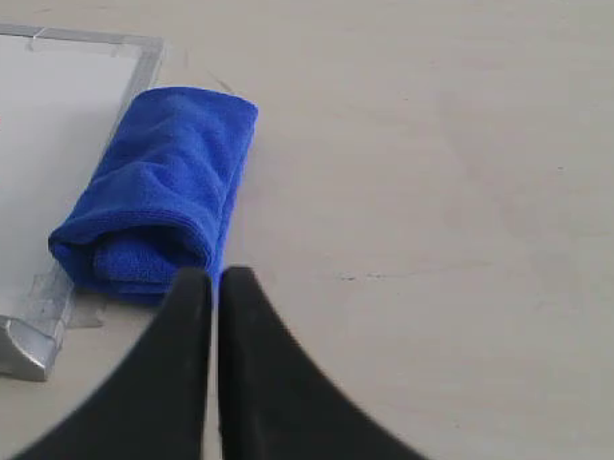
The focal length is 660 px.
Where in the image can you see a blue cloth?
[166, 183]
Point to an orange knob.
There isn't an orange knob in this view.
